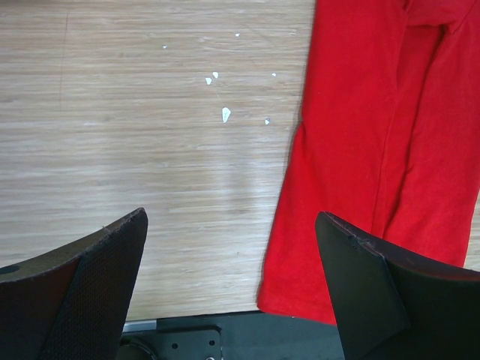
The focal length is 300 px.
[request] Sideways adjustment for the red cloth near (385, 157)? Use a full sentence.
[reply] The TCP must translate sideways to align with the red cloth near (385, 157), by 0.173 metres to the right.
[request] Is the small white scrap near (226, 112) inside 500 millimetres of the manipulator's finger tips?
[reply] yes
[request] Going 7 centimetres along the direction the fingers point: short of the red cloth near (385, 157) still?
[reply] yes
